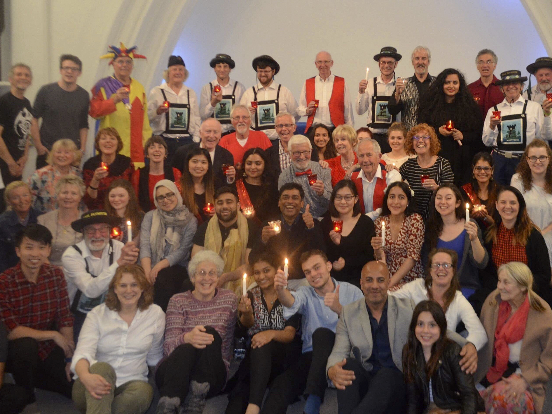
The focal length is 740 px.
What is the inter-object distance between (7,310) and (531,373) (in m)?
2.75

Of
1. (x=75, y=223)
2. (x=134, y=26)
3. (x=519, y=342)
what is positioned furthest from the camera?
(x=134, y=26)

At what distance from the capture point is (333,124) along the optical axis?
6504 millimetres

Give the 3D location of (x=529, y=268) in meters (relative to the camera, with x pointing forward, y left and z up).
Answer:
(4.13, -1.44, -0.35)

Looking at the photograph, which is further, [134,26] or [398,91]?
[134,26]

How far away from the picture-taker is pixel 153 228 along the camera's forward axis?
4.83 metres

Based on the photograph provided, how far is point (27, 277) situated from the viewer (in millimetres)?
4188

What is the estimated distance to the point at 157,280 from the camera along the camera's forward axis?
186 inches

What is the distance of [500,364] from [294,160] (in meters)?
2.12

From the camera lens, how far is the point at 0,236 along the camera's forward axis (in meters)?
4.76

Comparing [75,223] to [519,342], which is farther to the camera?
[75,223]

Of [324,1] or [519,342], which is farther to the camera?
[324,1]

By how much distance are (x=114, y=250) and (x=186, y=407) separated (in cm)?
115

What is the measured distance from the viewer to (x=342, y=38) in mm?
8637

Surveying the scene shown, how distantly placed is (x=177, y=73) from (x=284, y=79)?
8.06 ft

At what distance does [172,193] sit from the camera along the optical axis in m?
4.83

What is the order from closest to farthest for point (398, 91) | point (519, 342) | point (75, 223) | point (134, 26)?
point (519, 342)
point (75, 223)
point (398, 91)
point (134, 26)

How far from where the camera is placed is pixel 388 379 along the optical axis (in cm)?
364

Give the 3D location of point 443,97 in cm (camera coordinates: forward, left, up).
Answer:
(570, -130, 85)

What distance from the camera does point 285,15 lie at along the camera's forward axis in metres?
8.70

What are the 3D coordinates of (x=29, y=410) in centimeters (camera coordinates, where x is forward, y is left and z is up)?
(399, 127, -106)

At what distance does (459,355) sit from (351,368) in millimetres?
569

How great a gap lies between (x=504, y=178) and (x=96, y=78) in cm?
415
